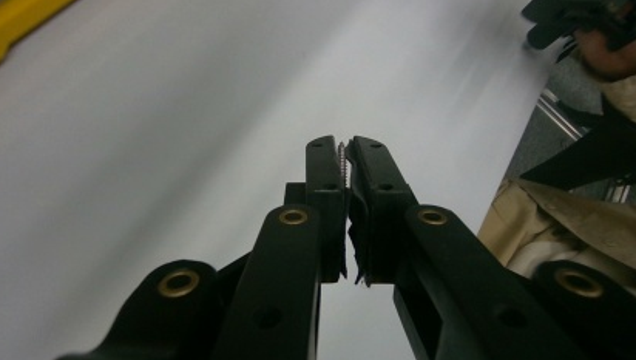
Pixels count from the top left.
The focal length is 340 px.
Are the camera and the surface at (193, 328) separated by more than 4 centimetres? Yes
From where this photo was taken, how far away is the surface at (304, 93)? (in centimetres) The surface at (304, 93) sits about 26.5 centimetres away.
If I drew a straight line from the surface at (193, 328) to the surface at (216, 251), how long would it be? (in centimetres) Approximately 17.6 centimetres.
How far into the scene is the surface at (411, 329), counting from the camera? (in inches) Close to 3.0 inches.
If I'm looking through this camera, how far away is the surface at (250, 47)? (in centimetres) Close to 26.0 centimetres.
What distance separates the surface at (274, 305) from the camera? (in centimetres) I'd say 5.4 centimetres.
